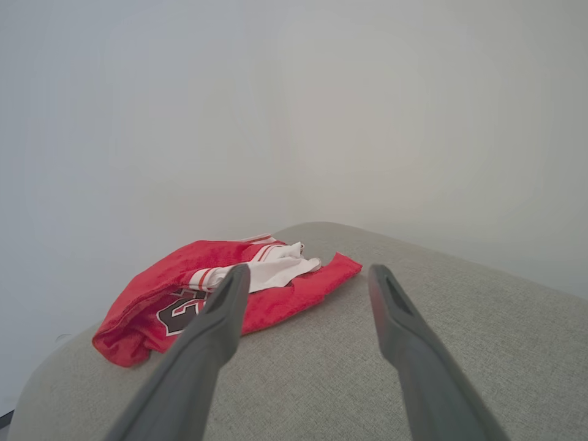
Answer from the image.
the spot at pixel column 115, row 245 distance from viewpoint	0.785 meters
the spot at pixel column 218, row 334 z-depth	0.081 meters
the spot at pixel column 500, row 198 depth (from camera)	0.473 meters
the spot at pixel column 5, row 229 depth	0.667 meters
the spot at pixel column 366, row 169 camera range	0.679 meters
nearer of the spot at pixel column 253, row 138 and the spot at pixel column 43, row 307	the spot at pixel column 43, row 307
